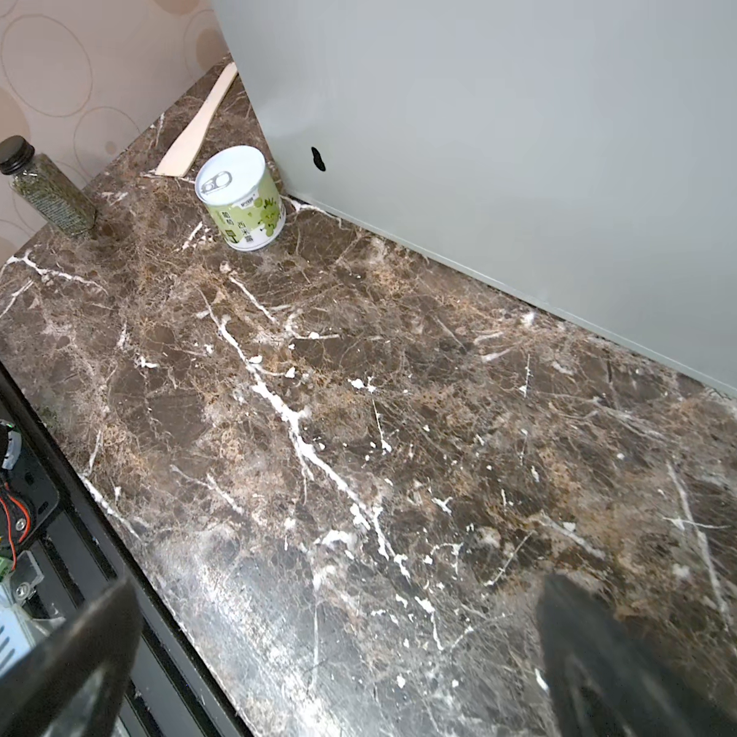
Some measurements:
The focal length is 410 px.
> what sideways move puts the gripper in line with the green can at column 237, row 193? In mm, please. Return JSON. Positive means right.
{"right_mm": -91}
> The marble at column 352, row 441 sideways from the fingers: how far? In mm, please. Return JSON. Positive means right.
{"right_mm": 15}
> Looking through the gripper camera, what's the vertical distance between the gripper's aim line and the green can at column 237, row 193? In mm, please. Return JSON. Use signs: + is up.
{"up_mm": 46}
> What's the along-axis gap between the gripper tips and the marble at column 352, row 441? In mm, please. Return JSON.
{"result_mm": 207}
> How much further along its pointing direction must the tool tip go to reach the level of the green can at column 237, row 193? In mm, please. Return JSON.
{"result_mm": 361}
